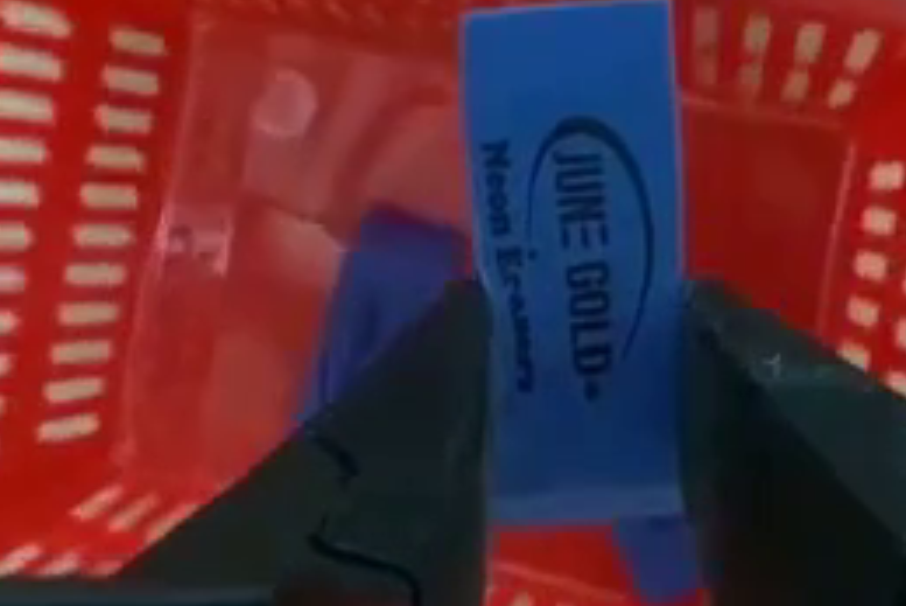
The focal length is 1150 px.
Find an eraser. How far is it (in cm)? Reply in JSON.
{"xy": [564, 64], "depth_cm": 10.4}
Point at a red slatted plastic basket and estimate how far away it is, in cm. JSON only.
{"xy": [187, 82], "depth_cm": 21.7}
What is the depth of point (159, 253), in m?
0.217
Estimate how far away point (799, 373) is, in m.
0.087
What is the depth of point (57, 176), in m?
0.195
